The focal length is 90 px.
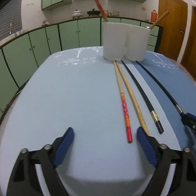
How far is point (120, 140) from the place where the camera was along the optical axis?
0.110m

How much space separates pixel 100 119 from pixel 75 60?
22.5 centimetres

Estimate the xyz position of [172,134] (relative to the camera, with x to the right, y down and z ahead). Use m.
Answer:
(0.117, 0.058, 0.103)

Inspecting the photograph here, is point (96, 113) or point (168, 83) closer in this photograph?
point (96, 113)

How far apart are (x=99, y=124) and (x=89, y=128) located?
1.5cm

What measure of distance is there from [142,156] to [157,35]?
1.997 meters

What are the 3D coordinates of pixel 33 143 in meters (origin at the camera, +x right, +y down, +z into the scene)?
(-0.102, 0.068, 0.105)

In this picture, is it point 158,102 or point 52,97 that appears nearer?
point 158,102

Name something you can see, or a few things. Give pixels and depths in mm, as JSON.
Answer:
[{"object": "plain wooden chopstick", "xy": [133, 98], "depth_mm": 153}, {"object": "white two-compartment holder", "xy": [125, 40], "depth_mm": 228}, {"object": "red-handled chopstick", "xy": [124, 104], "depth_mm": 147}, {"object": "light blue mat", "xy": [60, 98], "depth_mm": 167}, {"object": "black chopstick", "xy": [143, 93], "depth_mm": 163}]

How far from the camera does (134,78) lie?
198 millimetres

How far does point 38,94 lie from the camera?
7.02 inches

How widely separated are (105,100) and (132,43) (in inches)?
8.20

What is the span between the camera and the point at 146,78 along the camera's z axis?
204 millimetres

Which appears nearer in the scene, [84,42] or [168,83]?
[168,83]

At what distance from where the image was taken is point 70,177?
0.077 metres

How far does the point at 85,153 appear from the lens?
0.326 feet

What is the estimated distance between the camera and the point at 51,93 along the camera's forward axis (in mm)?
178

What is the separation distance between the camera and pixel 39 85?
203mm
